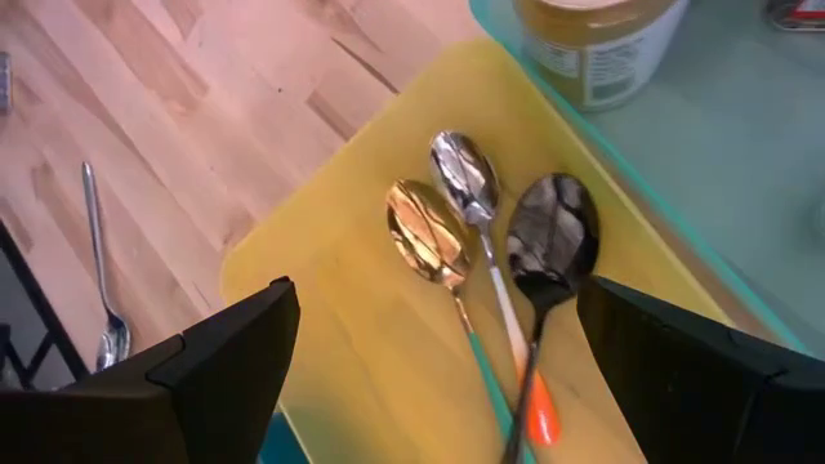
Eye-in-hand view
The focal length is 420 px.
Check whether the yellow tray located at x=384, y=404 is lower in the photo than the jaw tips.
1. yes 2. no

1

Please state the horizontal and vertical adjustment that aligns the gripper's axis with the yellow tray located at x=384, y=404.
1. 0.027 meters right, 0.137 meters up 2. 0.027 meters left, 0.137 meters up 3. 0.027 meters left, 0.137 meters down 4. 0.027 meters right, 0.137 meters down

3

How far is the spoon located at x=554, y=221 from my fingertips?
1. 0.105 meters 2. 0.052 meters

1

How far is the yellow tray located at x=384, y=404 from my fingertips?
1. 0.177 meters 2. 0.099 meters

1

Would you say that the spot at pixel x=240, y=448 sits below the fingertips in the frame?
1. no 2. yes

2

